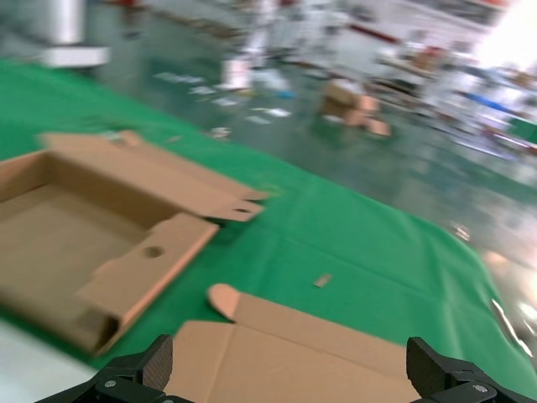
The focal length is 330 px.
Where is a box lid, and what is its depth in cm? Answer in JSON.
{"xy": [164, 175], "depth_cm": 52.2}
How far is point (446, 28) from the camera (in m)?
4.796
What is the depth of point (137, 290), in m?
0.284
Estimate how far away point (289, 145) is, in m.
2.971
